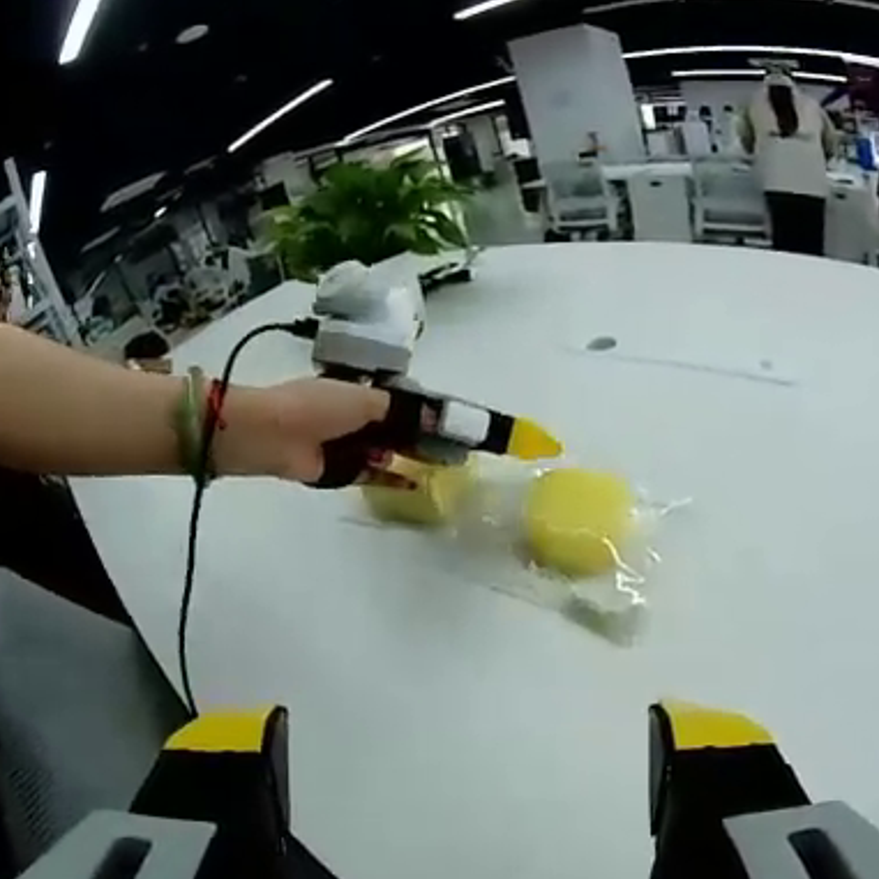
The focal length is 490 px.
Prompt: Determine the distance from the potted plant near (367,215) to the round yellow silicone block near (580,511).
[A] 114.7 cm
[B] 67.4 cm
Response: B

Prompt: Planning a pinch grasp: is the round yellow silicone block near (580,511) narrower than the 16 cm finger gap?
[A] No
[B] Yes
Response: B

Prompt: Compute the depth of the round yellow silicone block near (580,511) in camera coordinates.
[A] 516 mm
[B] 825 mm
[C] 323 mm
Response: C

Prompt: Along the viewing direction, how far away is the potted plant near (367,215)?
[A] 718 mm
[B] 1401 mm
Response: A

